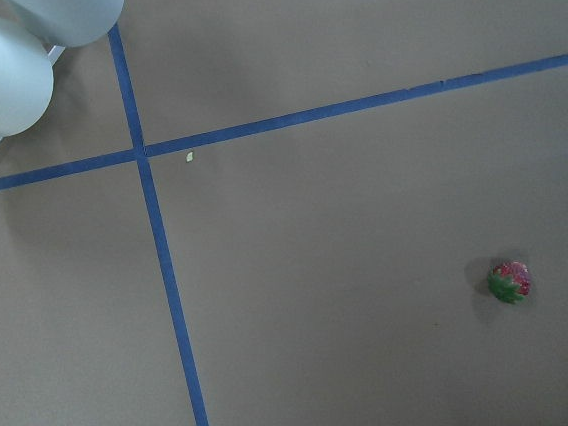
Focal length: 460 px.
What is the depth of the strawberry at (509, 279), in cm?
38.0
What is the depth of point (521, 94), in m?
0.407
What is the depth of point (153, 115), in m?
0.387
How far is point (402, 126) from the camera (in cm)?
40.0
